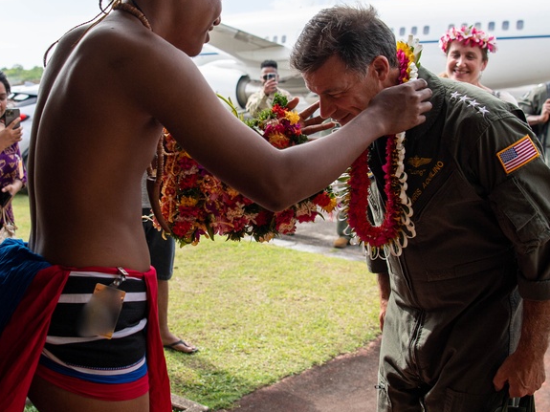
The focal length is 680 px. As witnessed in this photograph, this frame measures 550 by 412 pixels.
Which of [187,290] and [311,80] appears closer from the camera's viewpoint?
[311,80]

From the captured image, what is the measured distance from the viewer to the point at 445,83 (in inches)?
90.7

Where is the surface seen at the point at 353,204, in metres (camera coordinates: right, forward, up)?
(0.29, 2.55, 0.01)

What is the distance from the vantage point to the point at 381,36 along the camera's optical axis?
217cm

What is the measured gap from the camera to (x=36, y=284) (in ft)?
5.88

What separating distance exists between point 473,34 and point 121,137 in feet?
14.7

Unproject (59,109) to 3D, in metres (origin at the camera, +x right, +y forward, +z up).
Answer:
(-0.54, 1.70, 0.24)

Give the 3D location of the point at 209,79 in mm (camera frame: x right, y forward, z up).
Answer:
(-1524, 15802, 2959)

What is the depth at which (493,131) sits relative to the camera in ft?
6.95

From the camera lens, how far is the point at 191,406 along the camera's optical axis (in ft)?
13.6

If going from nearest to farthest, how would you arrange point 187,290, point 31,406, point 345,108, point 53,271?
point 53,271 < point 345,108 < point 31,406 < point 187,290

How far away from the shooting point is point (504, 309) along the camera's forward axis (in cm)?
234

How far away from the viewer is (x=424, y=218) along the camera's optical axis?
2.31m

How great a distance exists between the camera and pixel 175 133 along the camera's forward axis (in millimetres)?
1665

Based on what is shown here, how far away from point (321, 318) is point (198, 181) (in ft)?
11.8

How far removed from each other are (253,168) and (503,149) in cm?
88

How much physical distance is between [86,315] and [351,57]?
1091mm

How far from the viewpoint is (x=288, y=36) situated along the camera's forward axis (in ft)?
76.3

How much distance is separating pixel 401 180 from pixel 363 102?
301 mm

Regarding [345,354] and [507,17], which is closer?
[345,354]

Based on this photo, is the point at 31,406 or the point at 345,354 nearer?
the point at 31,406

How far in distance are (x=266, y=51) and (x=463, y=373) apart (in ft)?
59.3

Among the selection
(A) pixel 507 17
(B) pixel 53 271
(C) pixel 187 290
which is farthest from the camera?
(A) pixel 507 17
